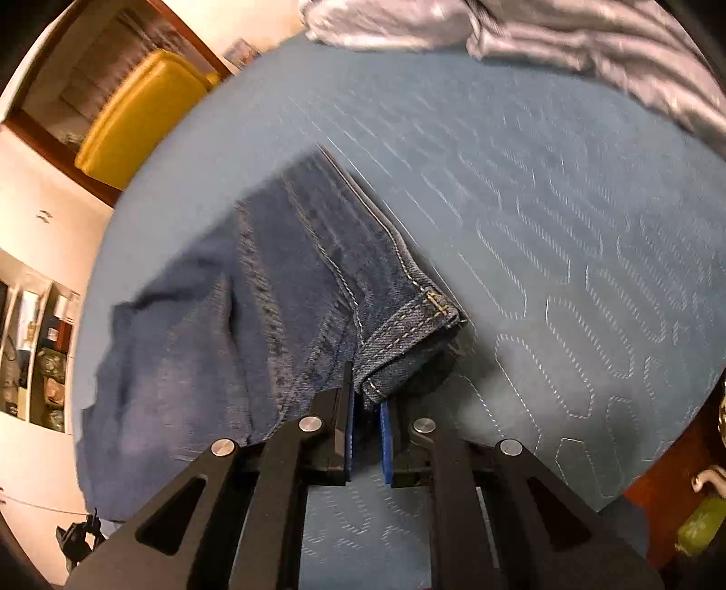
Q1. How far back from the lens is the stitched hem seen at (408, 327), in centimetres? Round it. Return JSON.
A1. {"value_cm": 11}

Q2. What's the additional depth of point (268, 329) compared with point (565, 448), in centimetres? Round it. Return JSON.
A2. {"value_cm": 6}

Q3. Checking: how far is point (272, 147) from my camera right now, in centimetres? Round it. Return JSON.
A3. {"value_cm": 30}

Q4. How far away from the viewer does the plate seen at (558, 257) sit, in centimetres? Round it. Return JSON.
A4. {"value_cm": null}

